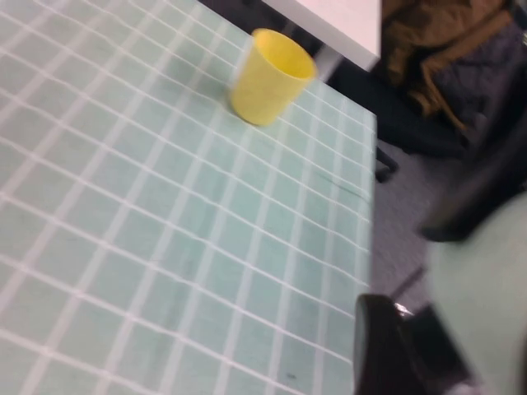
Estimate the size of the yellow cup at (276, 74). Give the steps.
Actual size ≈ 10.1 cm
Edge pixels: (258, 124), (290, 38)
Size in the image = √((290 - 258)² + (124 - 38)²) = 92 px
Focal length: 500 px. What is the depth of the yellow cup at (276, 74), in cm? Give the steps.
Distance from the camera = focal length · actual size / size in the image = 500 · 10.1 / 92 = 54.9 cm
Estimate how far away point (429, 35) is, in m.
1.47
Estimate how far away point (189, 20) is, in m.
0.64
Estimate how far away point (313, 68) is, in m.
0.55
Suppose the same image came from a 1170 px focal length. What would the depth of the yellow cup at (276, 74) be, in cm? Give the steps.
Distance from the camera = focal length · actual size / size in the image = 1170 · 10.1 / 92 = 128.4 cm
